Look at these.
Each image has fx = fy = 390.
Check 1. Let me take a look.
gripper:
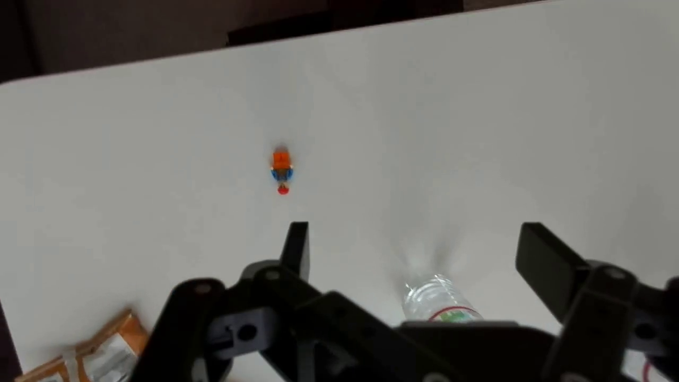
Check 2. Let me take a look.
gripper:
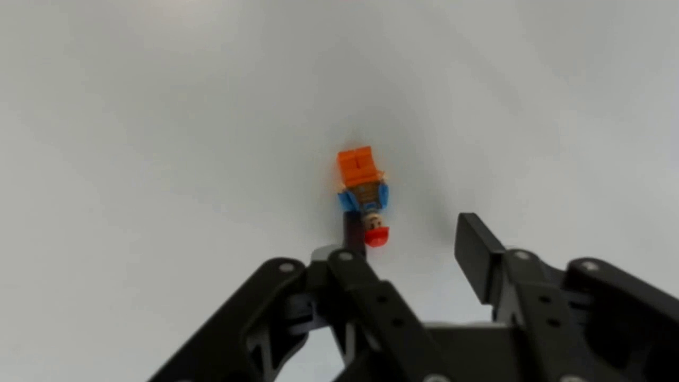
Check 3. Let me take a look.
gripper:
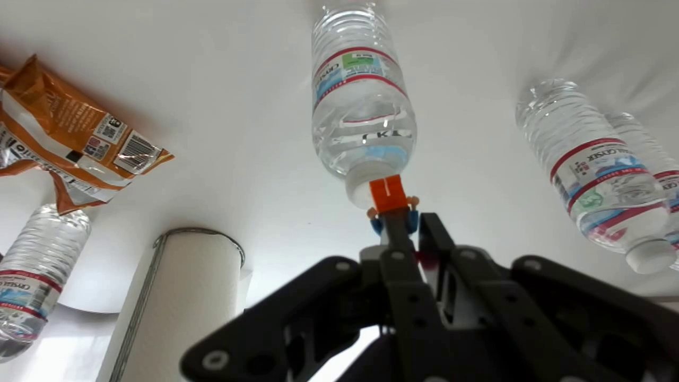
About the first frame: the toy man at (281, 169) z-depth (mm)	411
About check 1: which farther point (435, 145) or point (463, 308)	point (435, 145)
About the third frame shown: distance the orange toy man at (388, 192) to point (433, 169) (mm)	296
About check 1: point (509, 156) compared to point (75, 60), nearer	point (509, 156)
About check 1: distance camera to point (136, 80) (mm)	402
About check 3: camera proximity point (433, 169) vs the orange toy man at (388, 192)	orange toy man at (388, 192)
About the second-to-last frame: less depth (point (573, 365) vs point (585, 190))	point (573, 365)
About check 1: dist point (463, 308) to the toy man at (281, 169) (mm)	223
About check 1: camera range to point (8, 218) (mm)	421
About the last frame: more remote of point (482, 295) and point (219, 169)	point (219, 169)
